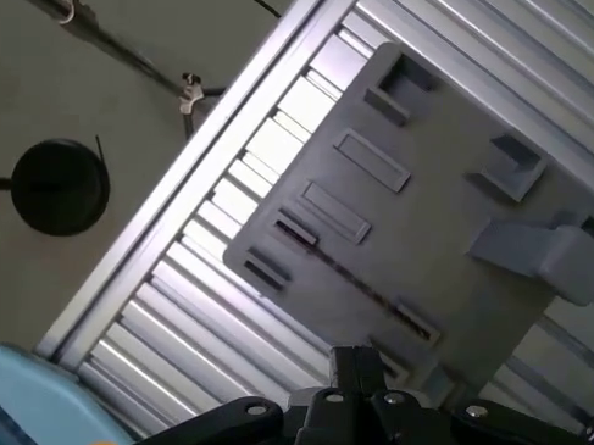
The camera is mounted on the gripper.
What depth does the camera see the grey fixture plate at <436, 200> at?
35.0 cm
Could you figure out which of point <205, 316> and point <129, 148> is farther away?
point <129, 148>
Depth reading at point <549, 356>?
35.7 cm
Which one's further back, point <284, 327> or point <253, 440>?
point <284, 327>
